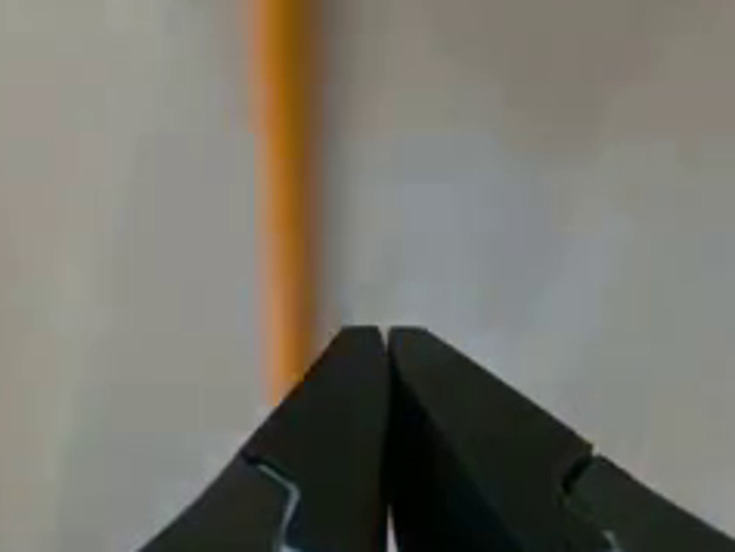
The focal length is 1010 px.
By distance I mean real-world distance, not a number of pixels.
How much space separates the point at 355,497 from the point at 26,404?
5.88 inches

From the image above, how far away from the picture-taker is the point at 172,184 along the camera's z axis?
6.86 inches

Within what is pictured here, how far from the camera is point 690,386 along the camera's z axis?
169 mm

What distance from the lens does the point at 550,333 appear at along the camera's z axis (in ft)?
0.56

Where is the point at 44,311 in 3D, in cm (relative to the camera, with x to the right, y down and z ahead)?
(-6.2, 0.7, 19.1)

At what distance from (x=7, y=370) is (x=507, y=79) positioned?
0.376ft

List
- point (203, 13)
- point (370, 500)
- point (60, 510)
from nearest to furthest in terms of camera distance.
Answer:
point (370, 500)
point (203, 13)
point (60, 510)

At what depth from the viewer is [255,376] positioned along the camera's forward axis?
0.19 metres

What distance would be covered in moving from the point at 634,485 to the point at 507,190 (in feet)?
0.31

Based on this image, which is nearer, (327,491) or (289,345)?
(327,491)

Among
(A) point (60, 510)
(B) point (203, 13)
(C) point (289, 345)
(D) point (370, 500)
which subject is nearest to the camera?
(D) point (370, 500)

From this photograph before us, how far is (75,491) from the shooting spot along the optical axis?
0.680 feet

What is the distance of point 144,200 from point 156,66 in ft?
0.08

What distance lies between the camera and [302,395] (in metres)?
0.09

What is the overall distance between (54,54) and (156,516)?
95 millimetres

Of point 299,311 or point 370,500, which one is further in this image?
point 299,311

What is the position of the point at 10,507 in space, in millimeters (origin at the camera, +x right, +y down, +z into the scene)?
(-76, 49, 213)

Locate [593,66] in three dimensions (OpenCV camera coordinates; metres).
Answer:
(0.034, -0.032, 0.151)

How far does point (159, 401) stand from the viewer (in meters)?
0.19

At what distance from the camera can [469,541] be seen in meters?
0.08

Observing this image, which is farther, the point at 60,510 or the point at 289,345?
the point at 60,510

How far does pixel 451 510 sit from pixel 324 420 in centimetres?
1.2

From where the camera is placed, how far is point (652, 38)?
0.15m
